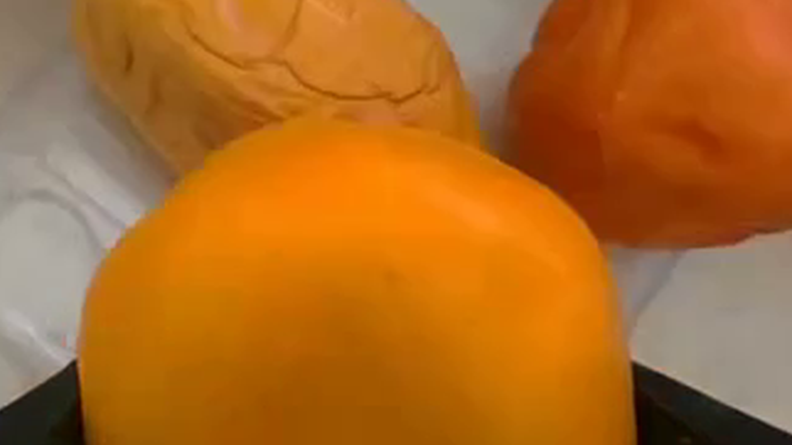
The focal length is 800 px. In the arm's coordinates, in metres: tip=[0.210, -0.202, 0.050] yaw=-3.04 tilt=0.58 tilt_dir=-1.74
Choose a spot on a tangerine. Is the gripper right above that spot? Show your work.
Tangerine: at (734, 62)
Going straight down, the gripper lands at: (356, 389)
Error right in the picture ~ 0.065 m
Error up in the picture ~ 0.054 m
Picture right, in the arm's axes = (cos(yaw), sin(yaw)) = (cos(-3.04), sin(-3.04)) = (-0.995, -0.101)
Picture up, in the arm's axes = (-sin(yaw), cos(yaw)) = (0.101, -0.995)
Move = error right * picture right + error up * picture up = 0.065 * (-0.995, -0.101) + 0.054 * (0.101, -0.995) = (-0.059, -0.060) m
Goal = tip + move = (0.210, -0.202) + (-0.059, -0.060) = (0.151, -0.262) m
Distance to move = sqrt((-0.059)**2 + (-0.060)**2) = 0.084 m
Lined up (within 0.02 m)? 0.084 >= 0.02, so no
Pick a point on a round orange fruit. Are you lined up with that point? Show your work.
Round orange fruit: at (360, 392)
Going straight down, the gripper lands at: (356, 389)
Error right in the picture ~ -0.006 m
Error up in the picture ~ -0.001 m
Picture right, in the arm's axes = (cos(yaw), sin(yaw)) = (cos(-3.04), sin(-3.04)) = (-0.995, -0.101)
Picture up, in the arm's axes = (-sin(yaw), cos(yaw)) = (0.101, -0.995)
Move = error right * picture right + error up * picture up = -0.006 * (-0.995, -0.101) + (-0.001) * (0.101, -0.995) = (0.006, 0.002) m
Goal = tip + move = (0.210, -0.202) + (0.006, 0.002) = (0.216, -0.200) m
Distance to move = sqrt(0.006**2 + 0.002**2) = 0.006 m
Lined up (within 0.02 m)? 0.006 < 0.02, so yes
